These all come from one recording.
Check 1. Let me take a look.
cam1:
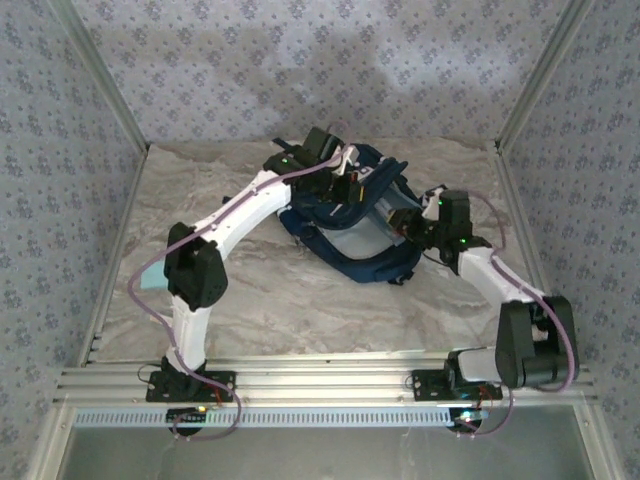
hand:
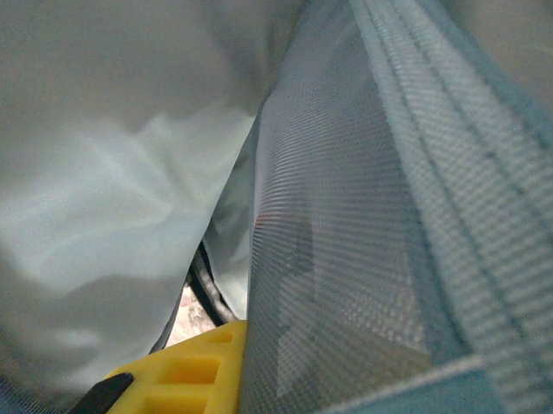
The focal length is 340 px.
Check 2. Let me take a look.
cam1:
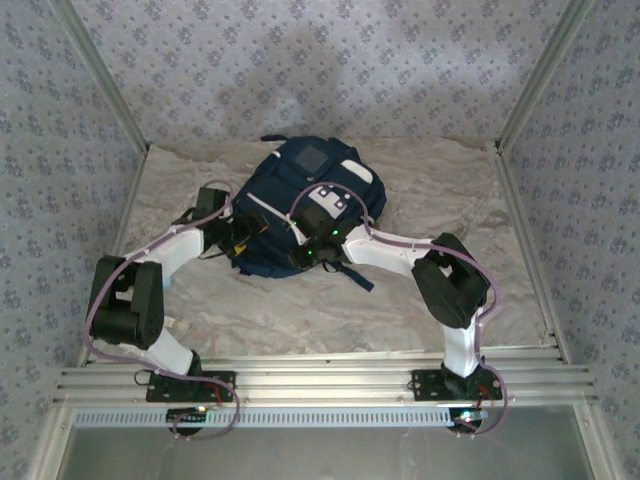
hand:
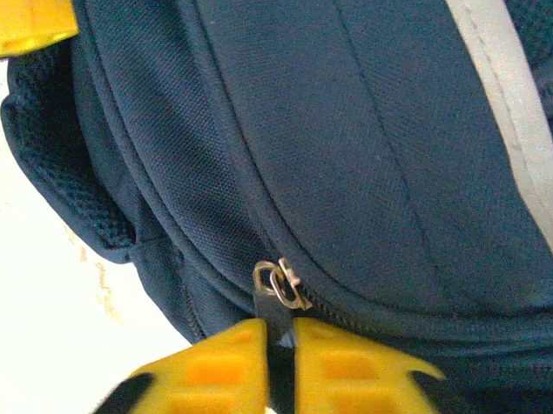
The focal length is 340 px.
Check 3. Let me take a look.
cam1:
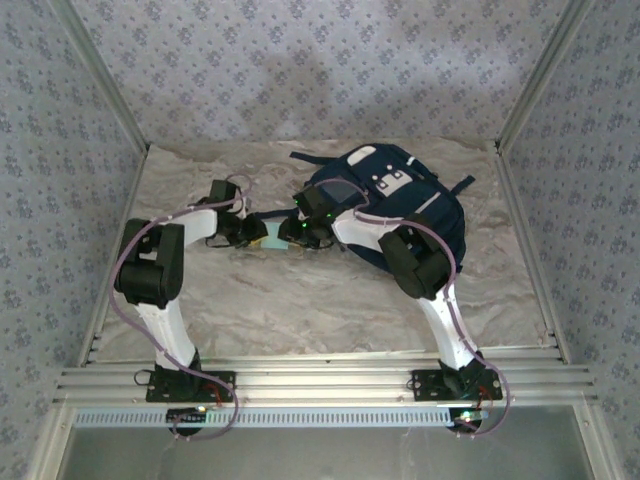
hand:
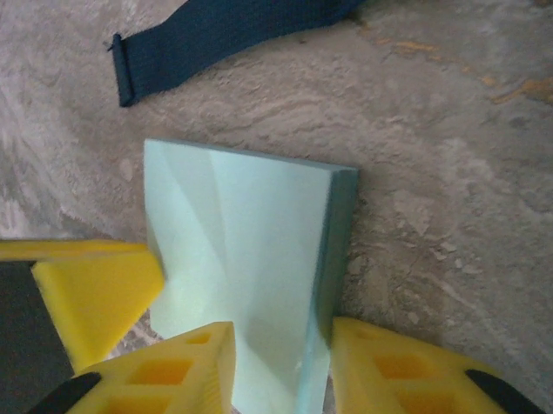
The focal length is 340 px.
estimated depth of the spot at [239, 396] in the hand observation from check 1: 60 mm.
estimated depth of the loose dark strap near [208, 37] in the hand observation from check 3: 104 mm.
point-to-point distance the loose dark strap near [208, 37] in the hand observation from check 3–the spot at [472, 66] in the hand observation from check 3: 75 mm.
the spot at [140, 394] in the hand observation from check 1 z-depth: 58 mm.
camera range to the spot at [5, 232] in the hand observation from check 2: 192 mm.
